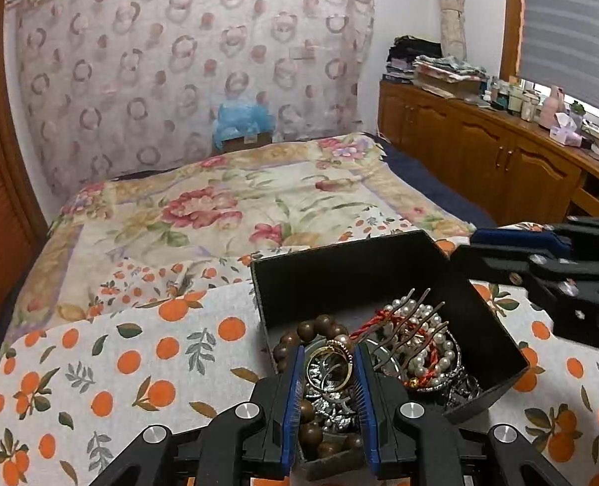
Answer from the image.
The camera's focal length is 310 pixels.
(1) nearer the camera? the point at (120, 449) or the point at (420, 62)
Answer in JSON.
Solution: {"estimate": "point at (120, 449)"}
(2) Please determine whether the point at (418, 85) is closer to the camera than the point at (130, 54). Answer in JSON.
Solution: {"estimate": false}
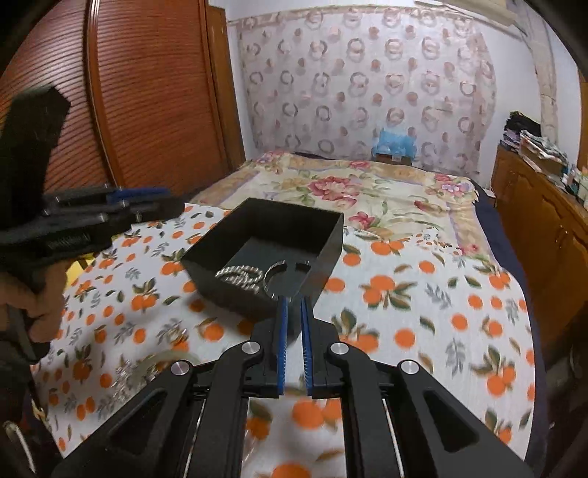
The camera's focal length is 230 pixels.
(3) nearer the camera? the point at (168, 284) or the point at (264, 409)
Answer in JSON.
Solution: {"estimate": "point at (264, 409)"}
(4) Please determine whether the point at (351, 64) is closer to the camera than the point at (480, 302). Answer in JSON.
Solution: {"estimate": false}
